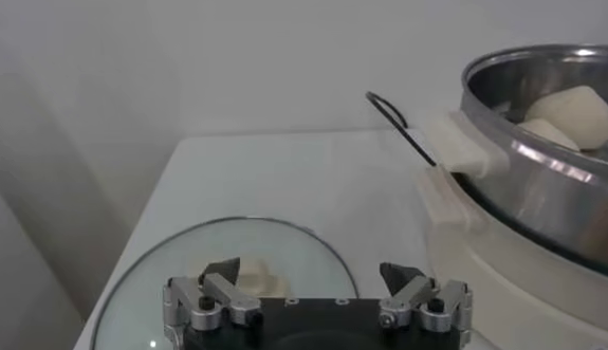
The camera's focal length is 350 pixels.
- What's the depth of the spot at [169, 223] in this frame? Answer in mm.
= 488
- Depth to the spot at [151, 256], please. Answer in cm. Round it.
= 43
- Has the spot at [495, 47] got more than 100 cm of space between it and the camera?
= No.
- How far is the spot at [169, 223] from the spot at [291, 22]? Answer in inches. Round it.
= 15
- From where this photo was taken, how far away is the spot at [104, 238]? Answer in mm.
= 818
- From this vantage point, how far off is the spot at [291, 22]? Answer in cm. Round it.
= 58
